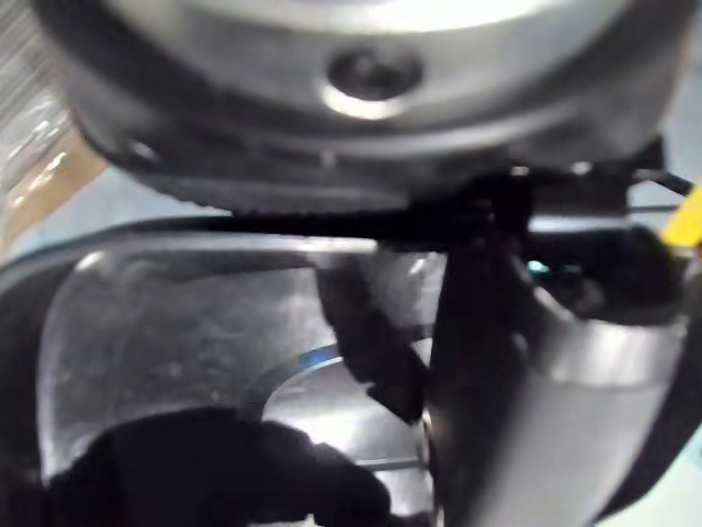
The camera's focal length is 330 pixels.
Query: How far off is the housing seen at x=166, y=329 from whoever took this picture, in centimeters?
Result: It's about 9.5 cm away.
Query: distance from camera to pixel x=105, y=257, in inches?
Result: Looks like 3.0 in.
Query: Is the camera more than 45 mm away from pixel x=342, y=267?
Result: yes
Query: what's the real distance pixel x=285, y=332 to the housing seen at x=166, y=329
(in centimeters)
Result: About 3.4 cm, straight-line.
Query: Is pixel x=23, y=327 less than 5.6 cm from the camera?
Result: no
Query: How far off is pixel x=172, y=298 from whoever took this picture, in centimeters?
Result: Pixel x=172, y=298 sits about 9.1 cm away.
